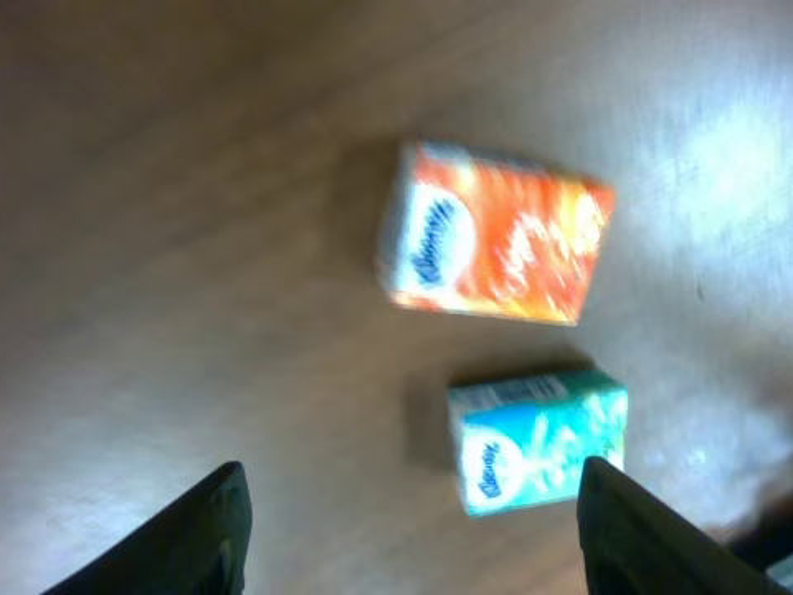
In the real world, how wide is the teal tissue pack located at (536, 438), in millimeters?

~75 millimeters

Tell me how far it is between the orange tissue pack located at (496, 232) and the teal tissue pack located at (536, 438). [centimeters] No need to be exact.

~9 centimeters

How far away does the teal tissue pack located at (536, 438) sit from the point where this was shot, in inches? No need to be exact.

~9 inches

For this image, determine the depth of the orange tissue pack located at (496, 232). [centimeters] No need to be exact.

~18 centimeters

